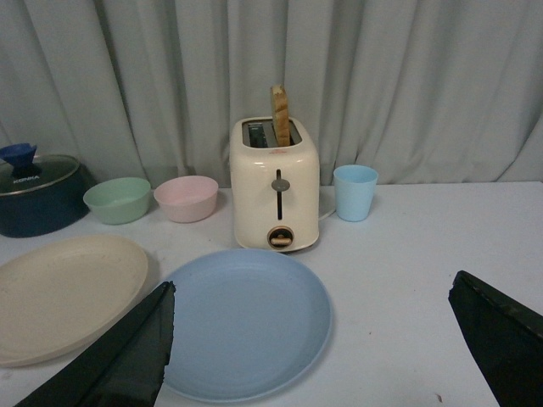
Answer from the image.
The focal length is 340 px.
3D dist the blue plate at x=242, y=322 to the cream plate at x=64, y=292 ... 10.3 in
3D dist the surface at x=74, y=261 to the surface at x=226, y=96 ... 15.1 in
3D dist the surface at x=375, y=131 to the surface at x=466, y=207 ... 9.1 in
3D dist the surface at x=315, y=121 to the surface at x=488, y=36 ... 12.6 in
